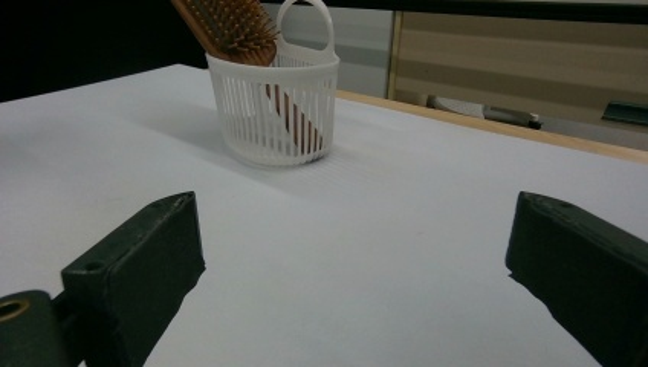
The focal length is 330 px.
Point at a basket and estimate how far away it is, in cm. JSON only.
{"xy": [275, 100], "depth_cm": 27.9}
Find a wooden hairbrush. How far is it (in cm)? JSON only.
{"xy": [230, 25], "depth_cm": 31.0}
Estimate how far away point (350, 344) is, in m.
0.169
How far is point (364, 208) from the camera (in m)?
0.267
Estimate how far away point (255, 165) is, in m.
0.324
